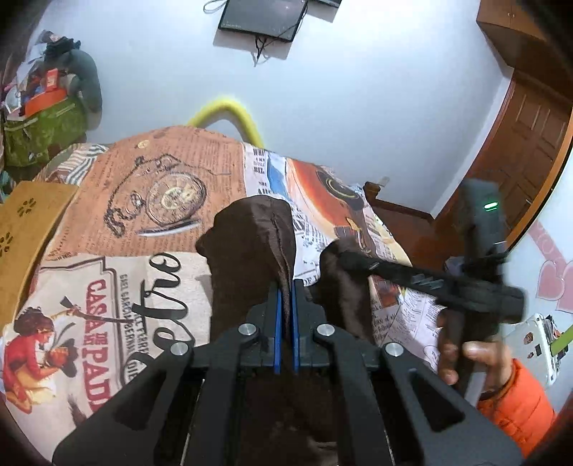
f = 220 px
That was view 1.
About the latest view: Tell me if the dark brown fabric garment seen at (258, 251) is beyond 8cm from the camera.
yes
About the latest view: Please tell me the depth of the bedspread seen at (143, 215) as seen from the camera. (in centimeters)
35.0
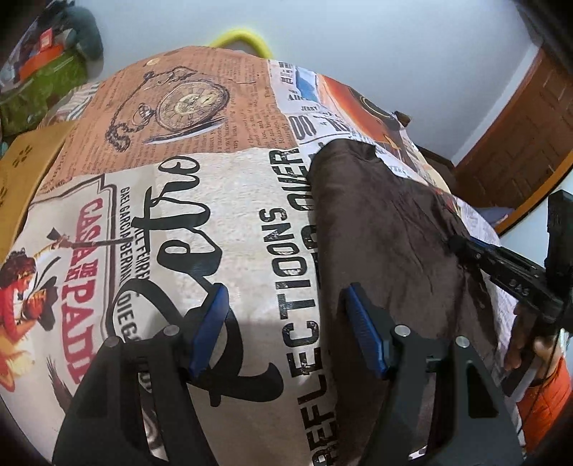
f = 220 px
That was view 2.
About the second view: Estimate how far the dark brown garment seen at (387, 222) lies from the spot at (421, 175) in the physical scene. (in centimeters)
33.3
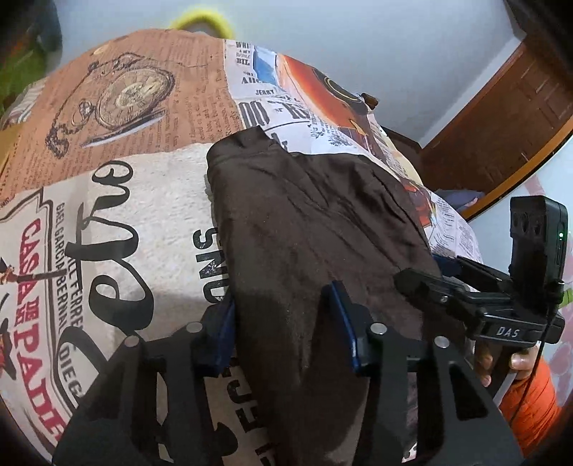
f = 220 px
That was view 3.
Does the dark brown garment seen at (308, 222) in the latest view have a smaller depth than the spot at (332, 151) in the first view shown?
yes
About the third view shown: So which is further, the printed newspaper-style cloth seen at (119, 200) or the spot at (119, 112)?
spot at (119, 112)
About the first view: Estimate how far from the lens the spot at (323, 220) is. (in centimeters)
50.3
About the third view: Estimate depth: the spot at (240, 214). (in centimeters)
12.5
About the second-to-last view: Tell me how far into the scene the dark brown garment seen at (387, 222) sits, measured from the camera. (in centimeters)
17.0
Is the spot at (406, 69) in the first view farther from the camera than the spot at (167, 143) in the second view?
yes
